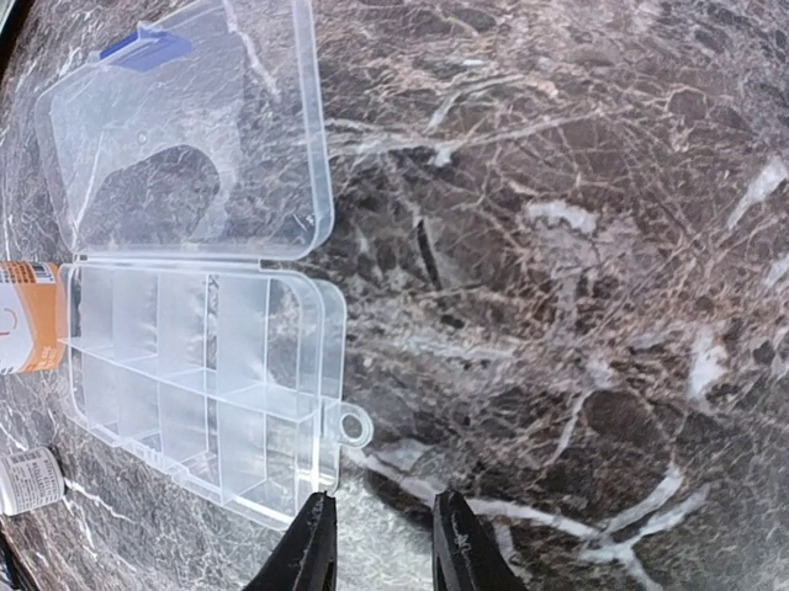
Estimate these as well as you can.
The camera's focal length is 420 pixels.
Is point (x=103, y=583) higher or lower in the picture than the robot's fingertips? lower
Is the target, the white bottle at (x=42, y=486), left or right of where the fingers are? left
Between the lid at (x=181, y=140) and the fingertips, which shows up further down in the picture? the fingertips
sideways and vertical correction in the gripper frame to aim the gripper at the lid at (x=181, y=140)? left 72 mm, up 80 mm
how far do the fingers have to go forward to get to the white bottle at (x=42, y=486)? ~41 mm
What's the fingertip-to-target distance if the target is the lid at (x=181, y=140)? ~134 mm
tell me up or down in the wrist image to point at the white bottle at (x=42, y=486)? down
